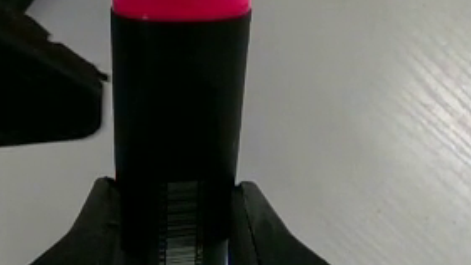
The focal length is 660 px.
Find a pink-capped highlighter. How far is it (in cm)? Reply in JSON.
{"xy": [181, 106], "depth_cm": 12.5}
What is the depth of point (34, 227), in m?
0.35
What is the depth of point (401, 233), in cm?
30.0
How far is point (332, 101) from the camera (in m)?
0.30
